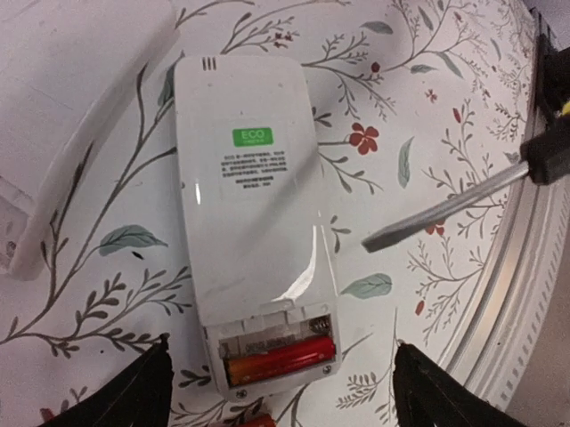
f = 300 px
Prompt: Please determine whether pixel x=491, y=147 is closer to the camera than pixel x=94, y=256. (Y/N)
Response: N

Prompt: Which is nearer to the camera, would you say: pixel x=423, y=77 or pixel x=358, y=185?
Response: pixel x=358, y=185

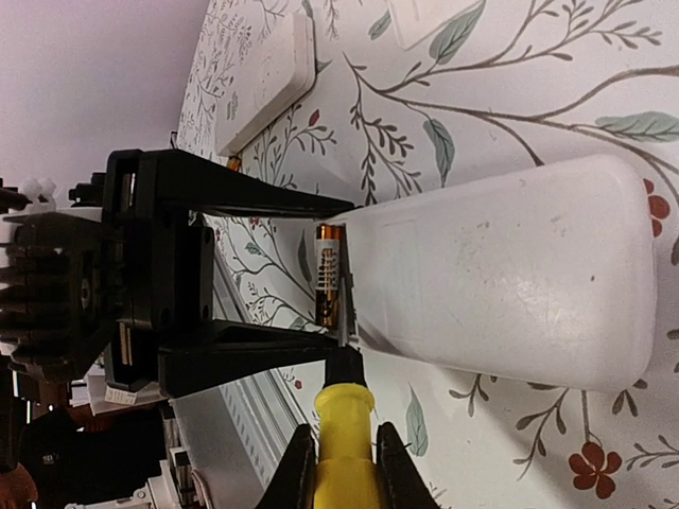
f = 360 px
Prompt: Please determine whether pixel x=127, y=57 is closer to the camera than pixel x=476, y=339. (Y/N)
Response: N

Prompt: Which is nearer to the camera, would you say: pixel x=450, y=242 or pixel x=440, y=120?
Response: pixel x=450, y=242

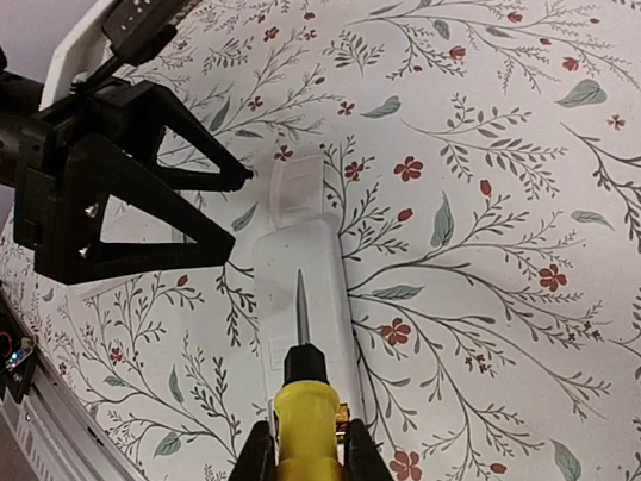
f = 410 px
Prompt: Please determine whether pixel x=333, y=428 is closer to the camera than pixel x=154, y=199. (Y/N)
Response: Y

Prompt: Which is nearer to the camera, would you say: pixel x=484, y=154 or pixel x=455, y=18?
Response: pixel x=484, y=154

